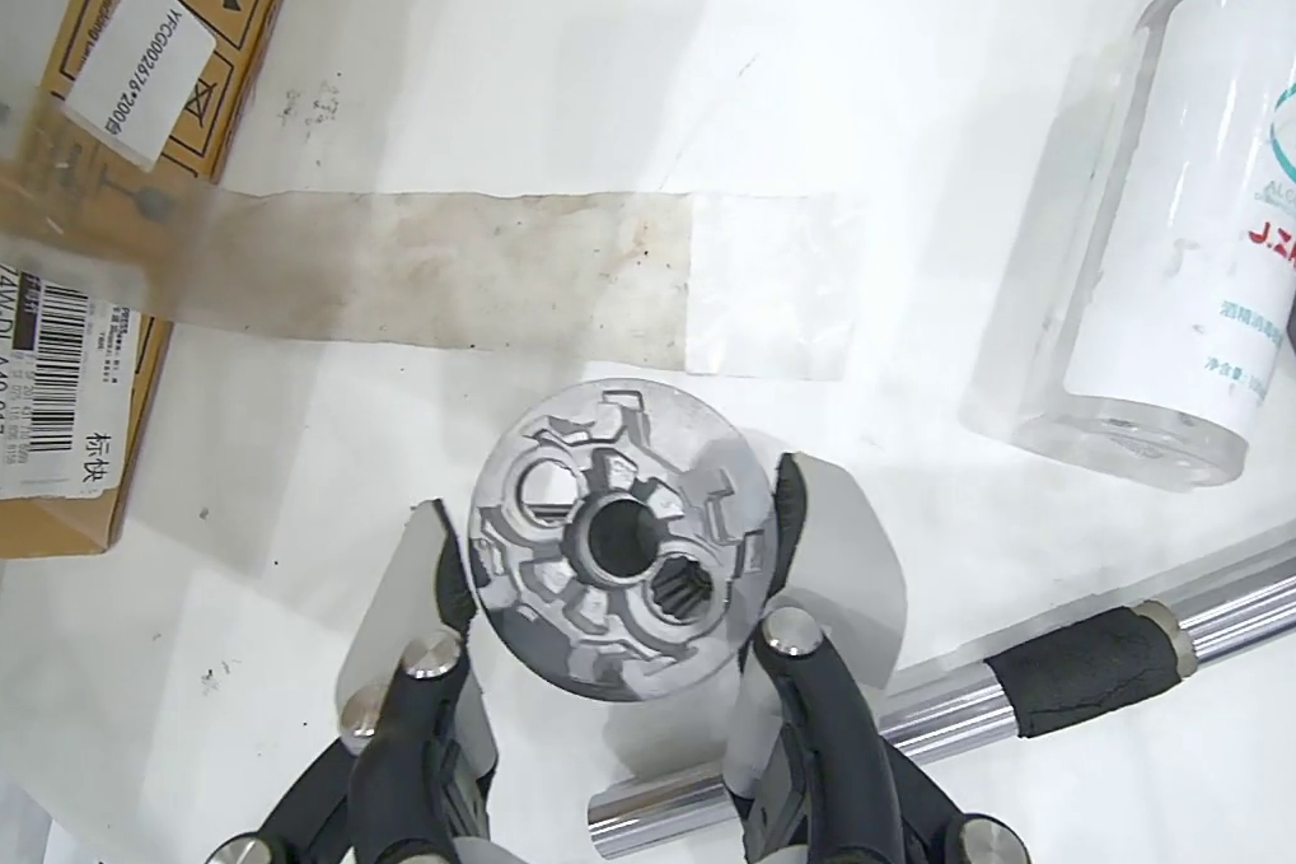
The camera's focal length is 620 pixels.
How wide is the silver metal hub located at (623, 541), for grasping purposes, in centimetres? A rough figure will do.
=> 5
Distance between the chrome rod located at (1250, 602) and the silver metal hub located at (623, 541) please
In centimetres, please. A rough figure will do.
=> 13
